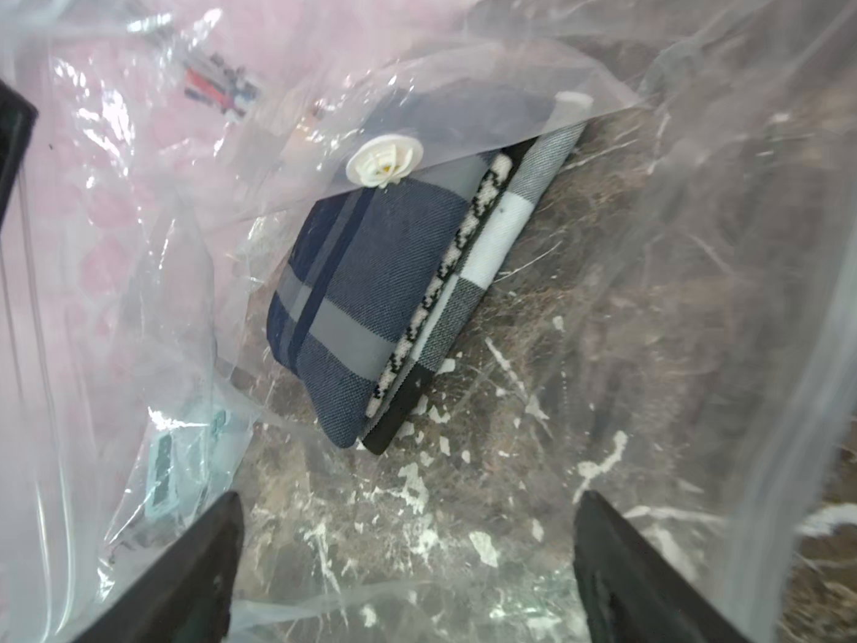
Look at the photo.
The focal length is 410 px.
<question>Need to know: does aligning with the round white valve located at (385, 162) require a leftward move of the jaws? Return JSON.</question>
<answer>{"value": true}</answer>
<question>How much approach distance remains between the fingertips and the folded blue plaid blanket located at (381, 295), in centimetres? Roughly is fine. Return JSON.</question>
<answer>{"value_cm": 21}</answer>
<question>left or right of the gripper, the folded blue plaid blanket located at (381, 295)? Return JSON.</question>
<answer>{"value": "left"}</answer>
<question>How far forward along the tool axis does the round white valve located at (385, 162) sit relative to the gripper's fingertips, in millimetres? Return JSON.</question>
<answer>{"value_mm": 232}</answer>
